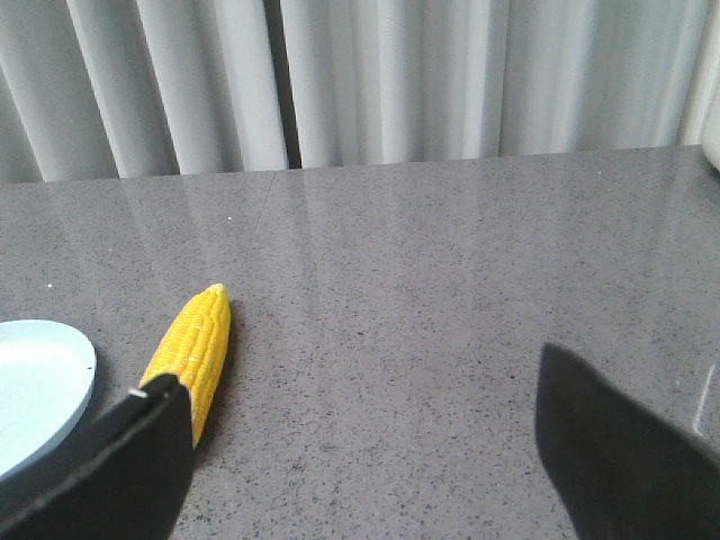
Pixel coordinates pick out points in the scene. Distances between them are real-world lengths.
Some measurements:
Measure the straight-line distance from point <686, 100> to point <200, 167>. Round it.
=> 66 cm
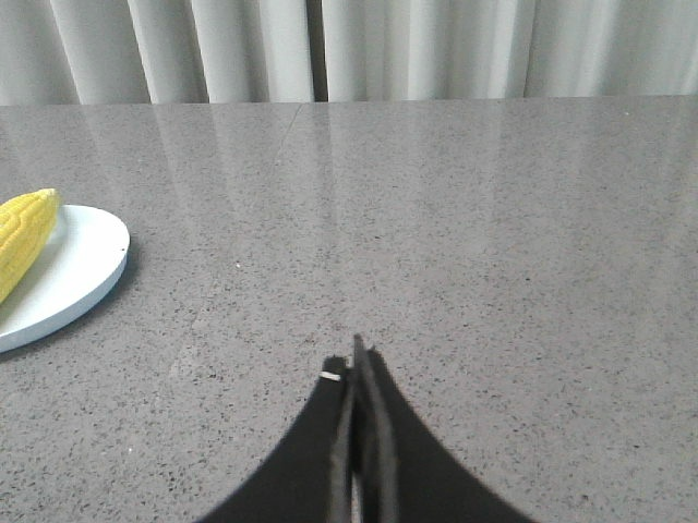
Measure the straight-line distance from point <254, 348> to point <412, 160>. Round it.
=> 31 cm
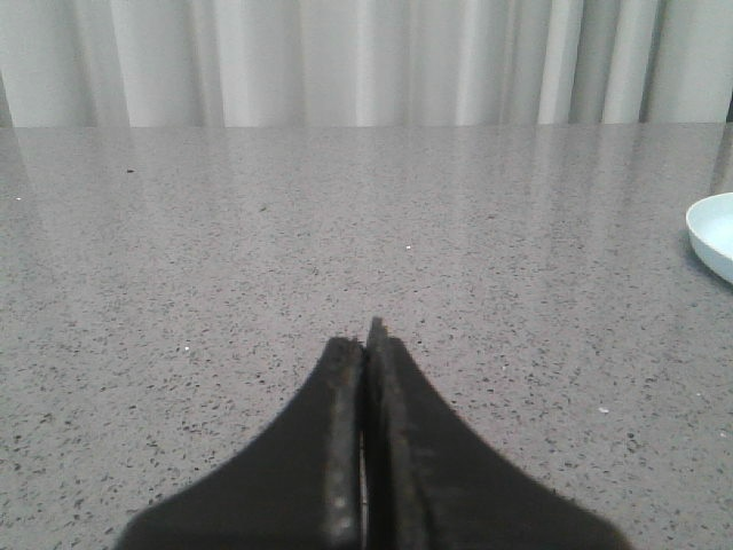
Measure the straight-line distance from point <273, 68> to point <362, 367>. Round it.
=> 67 cm
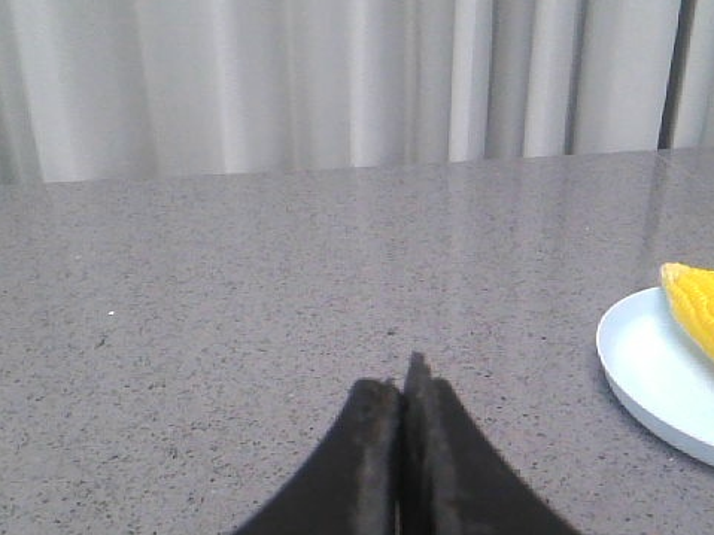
Measure the straight-line distance from point <102, 172> to point <425, 459>. Round it.
=> 71 cm
